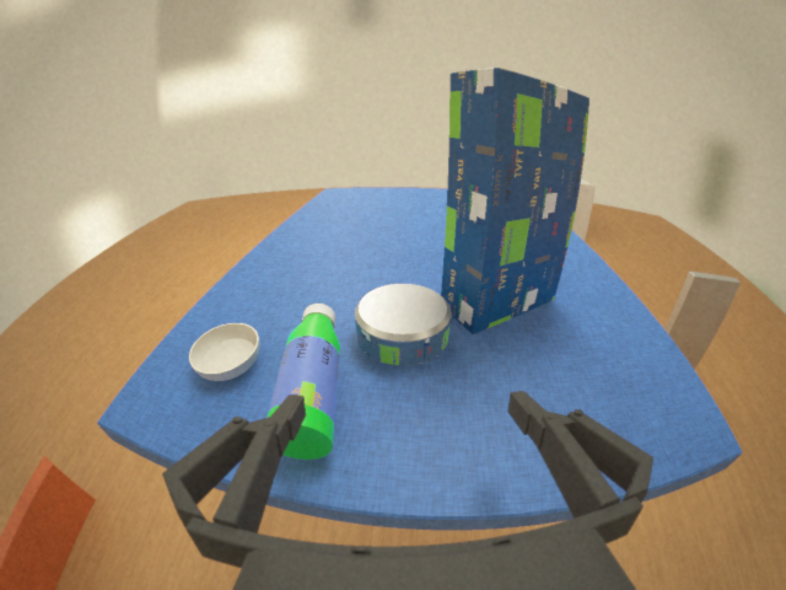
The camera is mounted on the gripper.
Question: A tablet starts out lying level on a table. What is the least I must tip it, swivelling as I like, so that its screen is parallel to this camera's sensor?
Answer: Roughly 58 deg

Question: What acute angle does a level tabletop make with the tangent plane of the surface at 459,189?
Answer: Roughly 90 deg

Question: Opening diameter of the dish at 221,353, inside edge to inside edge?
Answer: Roughly 6.7 cm

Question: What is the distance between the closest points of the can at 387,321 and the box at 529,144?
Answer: Roughly 1.7 cm

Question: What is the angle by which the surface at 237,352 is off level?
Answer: Roughly 0 deg

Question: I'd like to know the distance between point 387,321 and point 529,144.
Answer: Roughly 18.5 cm

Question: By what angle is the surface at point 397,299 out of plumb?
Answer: Roughly 90 deg

